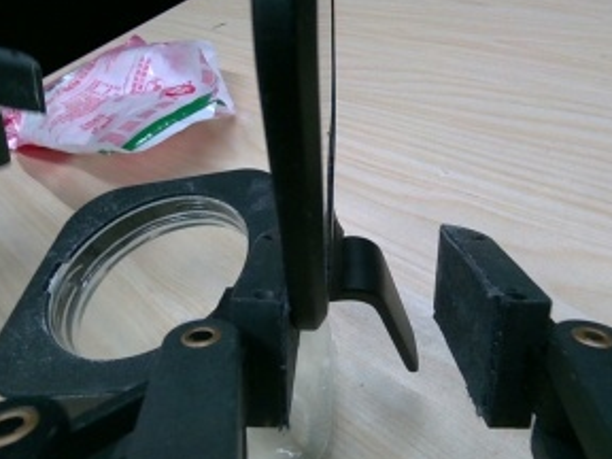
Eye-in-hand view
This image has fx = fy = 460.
- Can you estimate how far the surface at (x=86, y=137) is from the surface at (x=26, y=362)? Round it. Tell me briefly.
- 21 cm or so.
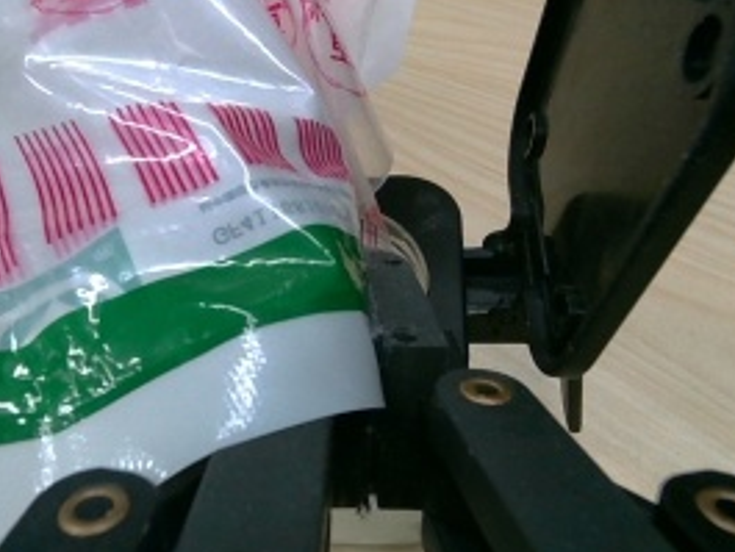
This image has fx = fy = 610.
- Can you estimate how far the surface at (x=550, y=214) is from the surface at (x=694, y=79)? Round it. Tell me briefly.
- 6 cm or so.
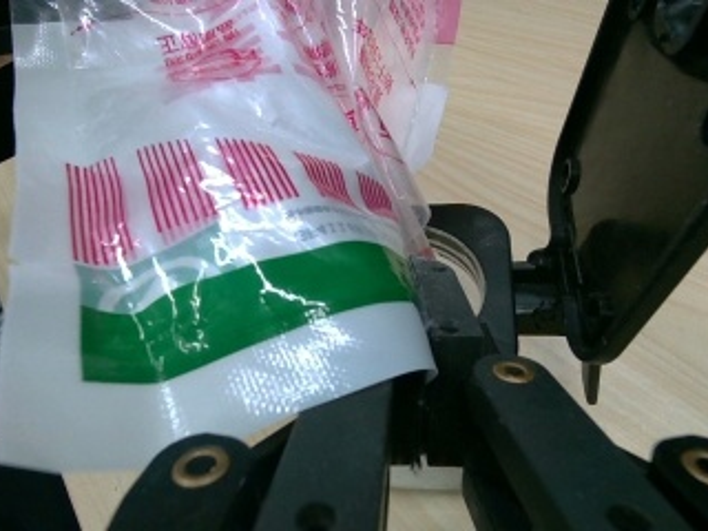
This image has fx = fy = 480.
- Can you estimate how far the surface at (x=304, y=220) is from the surface at (x=485, y=169)? Round it. Tell me briefly.
- 24 cm or so.
